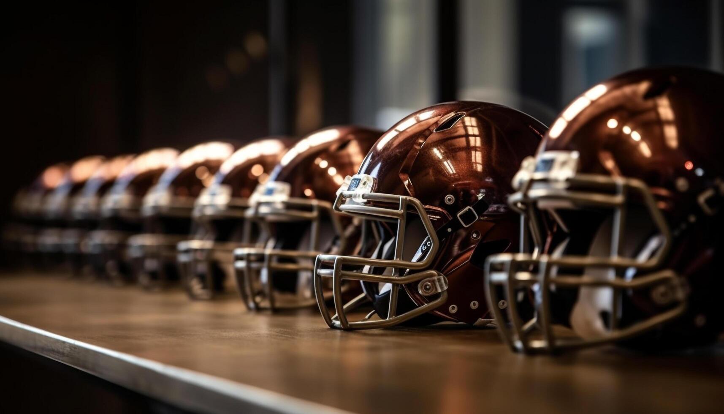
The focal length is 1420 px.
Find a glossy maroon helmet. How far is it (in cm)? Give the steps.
Pixel: (430, 214)
Edge pixels: (363, 328), (495, 106)
Apparent size = √((495 − 363)² + (328 − 106)²) = 258 px
Real size ≈ 28.7 cm
Depth = focal length × real size / apparent size = 1420 × 28.7 / 258 = 158.0 cm
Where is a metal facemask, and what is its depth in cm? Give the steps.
Pixel: (581, 260)
Edge pixels: (557, 349), (601, 175)
Apparent size = √((601 − 557)² + (349 − 175)²) = 179 px
Real size ≈ 17.1 cm
Depth = focal length × real size / apparent size = 1420 × 17.1 / 179 = 135.7 cm
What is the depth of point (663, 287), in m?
1.333
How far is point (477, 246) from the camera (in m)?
1.578
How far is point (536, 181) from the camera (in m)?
1.370
